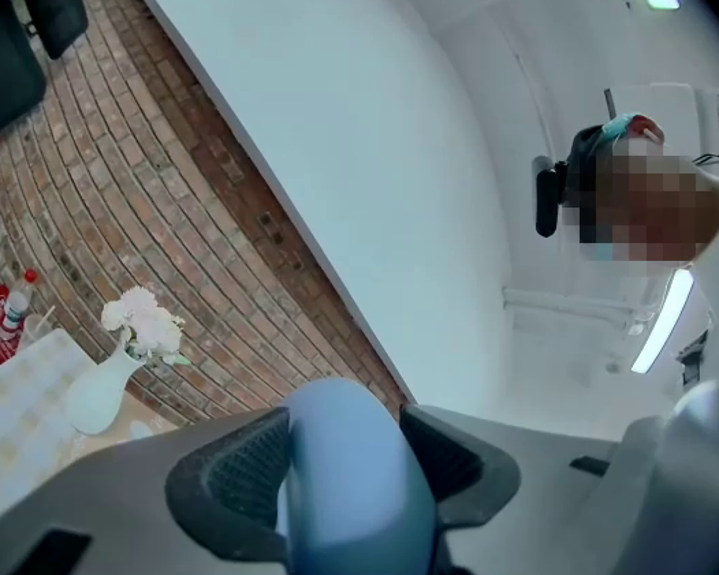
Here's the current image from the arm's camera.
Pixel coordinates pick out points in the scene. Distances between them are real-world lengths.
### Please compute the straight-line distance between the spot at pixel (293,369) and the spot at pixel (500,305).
219.1 centimetres

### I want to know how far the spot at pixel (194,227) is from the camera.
57.0 centimetres

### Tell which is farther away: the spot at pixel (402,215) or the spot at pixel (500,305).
the spot at pixel (500,305)

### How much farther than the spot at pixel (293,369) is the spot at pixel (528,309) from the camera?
112.4 centimetres

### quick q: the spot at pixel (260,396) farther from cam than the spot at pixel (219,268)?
yes

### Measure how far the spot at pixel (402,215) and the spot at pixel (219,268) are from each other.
78.4 centimetres

